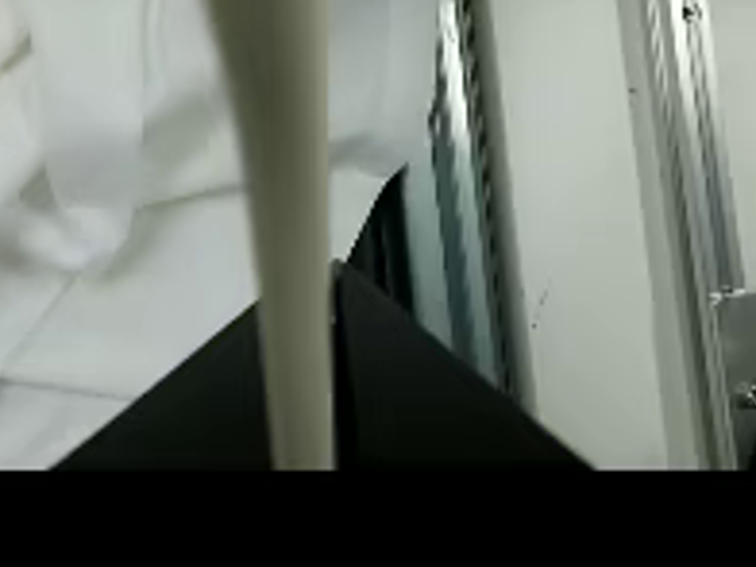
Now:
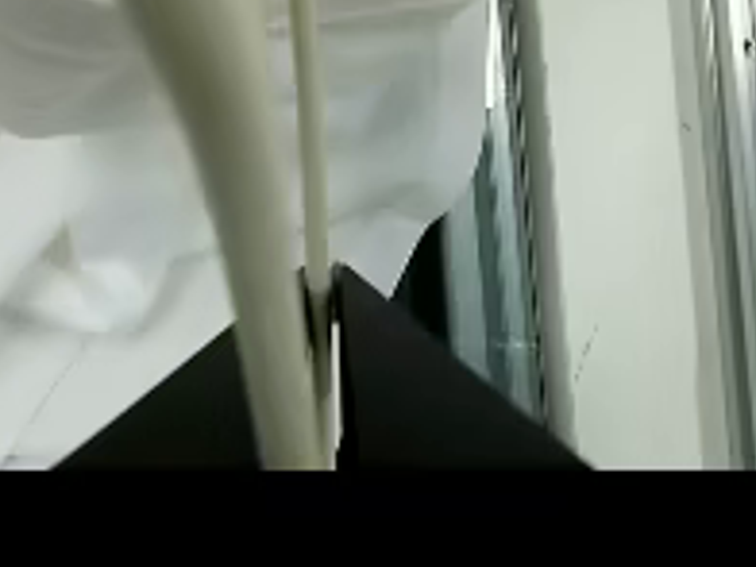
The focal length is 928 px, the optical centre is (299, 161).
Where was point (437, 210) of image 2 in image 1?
[395, 163]
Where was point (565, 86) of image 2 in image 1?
[514, 52]
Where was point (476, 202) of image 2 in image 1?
[433, 155]
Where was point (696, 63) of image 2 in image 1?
[642, 31]
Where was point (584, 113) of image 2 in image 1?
[533, 77]
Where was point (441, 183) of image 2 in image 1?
[394, 138]
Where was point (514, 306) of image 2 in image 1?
[472, 257]
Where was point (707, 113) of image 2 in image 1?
[654, 77]
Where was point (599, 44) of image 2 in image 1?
[547, 13]
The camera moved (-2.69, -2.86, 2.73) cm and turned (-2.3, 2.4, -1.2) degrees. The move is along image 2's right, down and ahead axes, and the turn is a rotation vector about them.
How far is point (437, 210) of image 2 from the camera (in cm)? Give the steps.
Same point in image 1: (395, 163)
Lens distortion: small
Without the rotation = (395, 163) rotated by (2.3, -2.4, 1.2) degrees = (356, 127)
Parallax in y = 127 − 210 = -83 px
Pixels from centre = 127 − 161 = -34 px
Depth = (focal length × move down − pixels from centre × move ahead) ÷ parallax = (928 × (-2.86) − (-34) × 2.73) ÷ (-83) = (-2654.08 − (-92.82)) ÷ (-83) = -2561.26 ÷ (-83) = 30.9 cm
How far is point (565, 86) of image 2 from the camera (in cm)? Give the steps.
Same point in image 1: (514, 52)
Lens distortion: small
Without the rotation = (514, 52) rotated by (2.3, -2.4, 1.2) degrees = (477, 19)
Parallax in x = 477 − 565 = -88 px
Pixels from centre = 477 − 299 = 178 px
Depth = (focal length × move right − pixels from centre × move ahead) ÷ parallax = (928 × (-2.69) − 178 × 2.73) ÷ (-88) = (-2496.32 − 485.94) ÷ (-88) = -2982.26 ÷ (-88) = 33.9 cm
